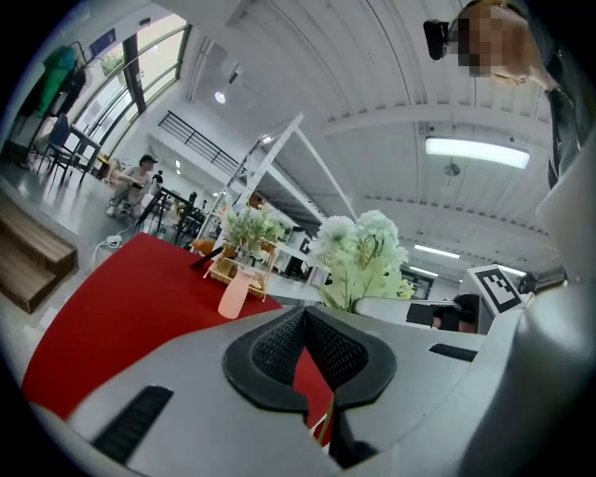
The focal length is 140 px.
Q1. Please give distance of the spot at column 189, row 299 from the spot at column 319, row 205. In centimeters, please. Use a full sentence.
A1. The Euclidean distance from the spot at column 189, row 299 to the spot at column 319, row 205 measures 206.2 cm.

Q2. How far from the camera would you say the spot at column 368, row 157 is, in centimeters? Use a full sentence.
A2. The z-distance from the camera to the spot at column 368, row 157 is 200.1 cm.

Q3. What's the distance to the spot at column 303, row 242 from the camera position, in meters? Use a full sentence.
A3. Measured from the camera, the spot at column 303, row 242 is 1.399 m away.

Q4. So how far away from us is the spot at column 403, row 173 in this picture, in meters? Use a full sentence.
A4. The camera sees the spot at column 403, row 173 at a depth of 1.904 m.

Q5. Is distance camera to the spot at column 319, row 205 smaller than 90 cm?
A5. no

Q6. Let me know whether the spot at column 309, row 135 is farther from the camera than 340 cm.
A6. no

